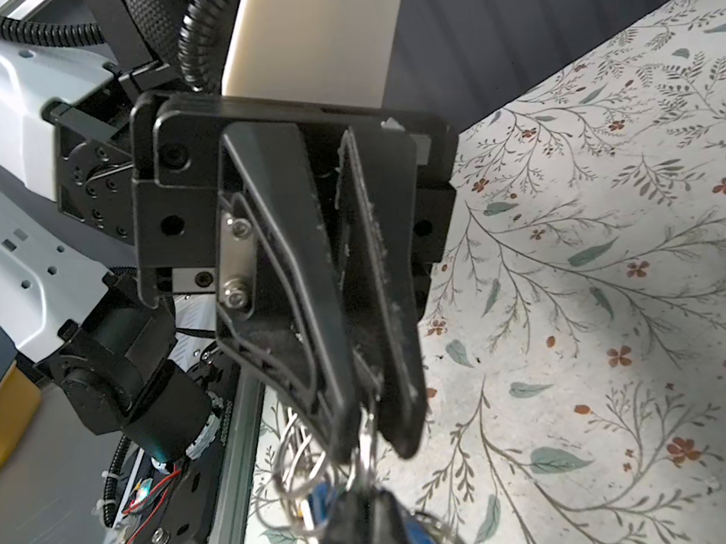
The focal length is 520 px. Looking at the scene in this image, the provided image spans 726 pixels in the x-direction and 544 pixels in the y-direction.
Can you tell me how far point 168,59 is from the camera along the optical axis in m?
0.201

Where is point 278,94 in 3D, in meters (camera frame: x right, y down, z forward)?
(-0.026, -0.052, 0.156)

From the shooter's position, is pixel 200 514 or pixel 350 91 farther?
pixel 200 514

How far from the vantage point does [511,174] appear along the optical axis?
47.4 cm

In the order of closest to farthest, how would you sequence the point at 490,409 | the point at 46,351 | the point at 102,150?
the point at 102,150 < the point at 490,409 < the point at 46,351

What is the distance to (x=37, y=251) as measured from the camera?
363 millimetres

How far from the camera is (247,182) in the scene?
0.124 meters

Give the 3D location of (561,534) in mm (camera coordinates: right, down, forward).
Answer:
(91, 112, 247)

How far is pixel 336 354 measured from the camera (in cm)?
10.0

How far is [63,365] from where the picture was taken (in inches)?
14.54

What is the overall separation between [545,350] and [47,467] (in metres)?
0.561

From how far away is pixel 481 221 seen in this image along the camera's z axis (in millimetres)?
451

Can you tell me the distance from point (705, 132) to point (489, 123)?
0.787ft

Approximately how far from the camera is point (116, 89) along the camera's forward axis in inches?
10.26

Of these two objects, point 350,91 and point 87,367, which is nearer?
point 350,91

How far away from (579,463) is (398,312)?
0.201 meters

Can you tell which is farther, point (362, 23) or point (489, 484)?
point (489, 484)

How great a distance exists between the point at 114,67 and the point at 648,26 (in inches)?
20.27

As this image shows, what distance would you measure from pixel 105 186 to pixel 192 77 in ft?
0.297

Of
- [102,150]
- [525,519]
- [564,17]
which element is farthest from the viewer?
[564,17]

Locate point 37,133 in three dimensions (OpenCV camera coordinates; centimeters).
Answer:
(-15.3, -6.2, 23.9)

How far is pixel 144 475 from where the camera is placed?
460 millimetres

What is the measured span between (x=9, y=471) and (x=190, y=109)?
2.246 ft
